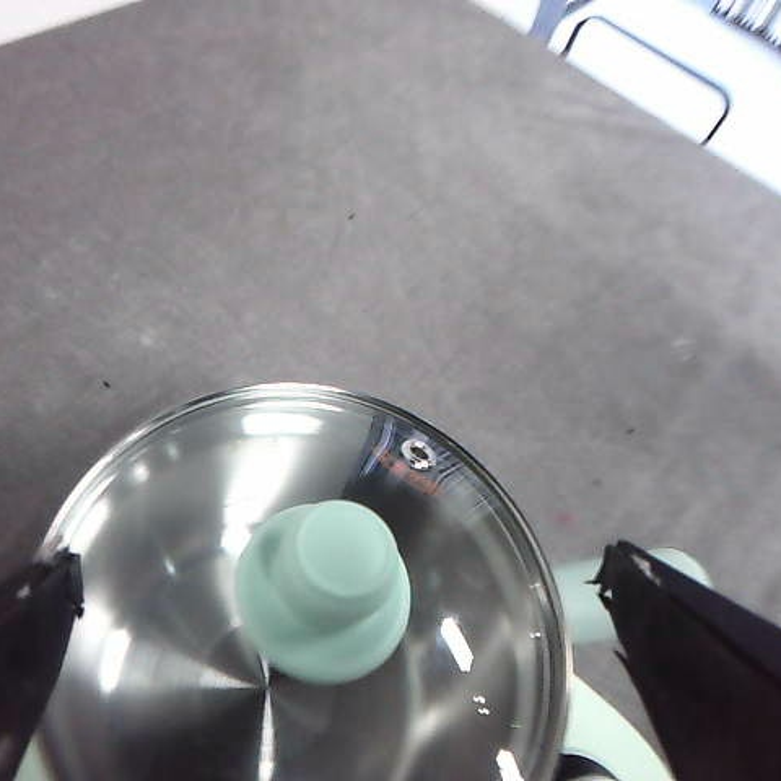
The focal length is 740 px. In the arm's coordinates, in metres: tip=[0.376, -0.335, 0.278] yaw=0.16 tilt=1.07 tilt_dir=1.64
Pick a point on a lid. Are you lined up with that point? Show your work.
Lid: at (166, 692)
Spot straight below the gripper: (279, 758)
Offset right in the picture ≈ -0.034 m
Offset up in the picture ≈ 0.016 m
Picture right, in the arm's axes = (cos(yaw), sin(yaw)) = (cos(0.16), sin(0.16)) = (0.987, 0.159)
Picture up, in the arm's axes = (-sin(yaw), cos(yaw)) = (-0.159, 0.987)
Move = offset right × picture right + offset up × picture up = -0.034 × (0.987, 0.159) + 0.016 × (-0.159, 0.987) = (-0.036, 0.010) m
New position = tip + move = (0.376, -0.335) + (-0.036, 0.010) = (0.340, -0.325) m
Length of the move = √((-0.036)² + 0.010²) = 0.037 m
Lined up (within 0.02 m)? 0.037 ≥ 0.02, so no
